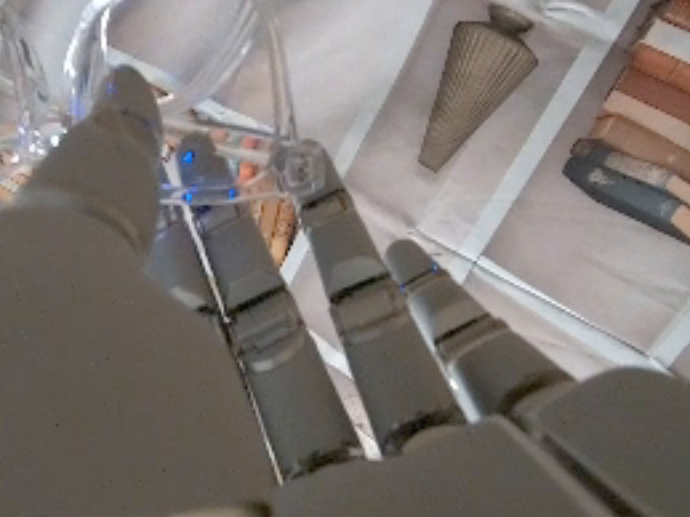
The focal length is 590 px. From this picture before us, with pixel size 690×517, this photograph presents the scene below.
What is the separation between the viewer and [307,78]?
618 mm

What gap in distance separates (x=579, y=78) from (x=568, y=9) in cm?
5.1

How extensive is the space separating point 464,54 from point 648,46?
138 mm

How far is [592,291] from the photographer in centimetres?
55.0

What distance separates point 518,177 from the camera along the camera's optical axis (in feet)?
1.85

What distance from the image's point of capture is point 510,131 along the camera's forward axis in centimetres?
56.2

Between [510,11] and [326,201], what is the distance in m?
0.46

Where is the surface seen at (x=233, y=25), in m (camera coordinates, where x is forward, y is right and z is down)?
(0.632, -0.122, -0.223)

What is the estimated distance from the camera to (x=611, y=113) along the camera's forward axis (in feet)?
1.76

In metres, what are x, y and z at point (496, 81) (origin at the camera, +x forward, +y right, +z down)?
(0.562, 0.126, -0.139)

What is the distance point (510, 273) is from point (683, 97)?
0.17 meters

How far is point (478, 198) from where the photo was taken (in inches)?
22.63

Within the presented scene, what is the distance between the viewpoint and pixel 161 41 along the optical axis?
0.68 meters

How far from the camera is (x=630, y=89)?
0.53 meters

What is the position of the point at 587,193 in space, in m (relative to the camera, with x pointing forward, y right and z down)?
(0.545, 0.196, -0.047)

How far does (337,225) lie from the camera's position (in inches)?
5.58

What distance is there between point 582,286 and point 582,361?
2.37 inches
